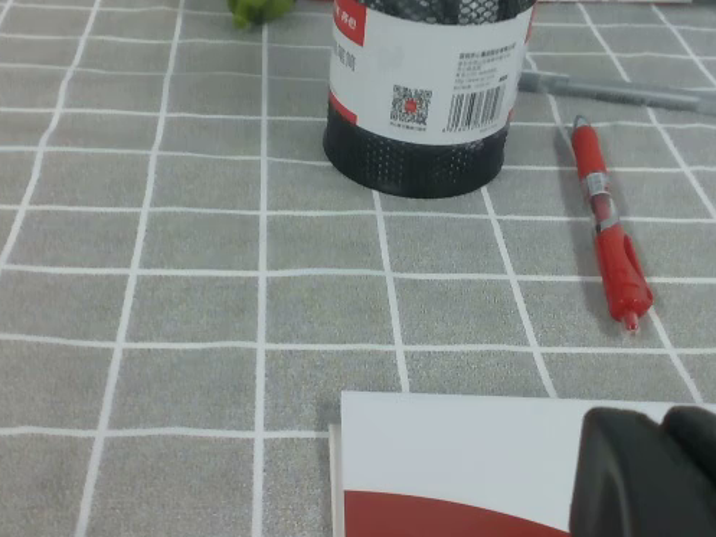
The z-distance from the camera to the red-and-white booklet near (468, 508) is 25.0 cm.
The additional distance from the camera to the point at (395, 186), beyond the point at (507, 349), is 6.3 cm.
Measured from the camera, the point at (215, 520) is 24.3 cm away.
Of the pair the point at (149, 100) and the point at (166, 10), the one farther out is the point at (166, 10).
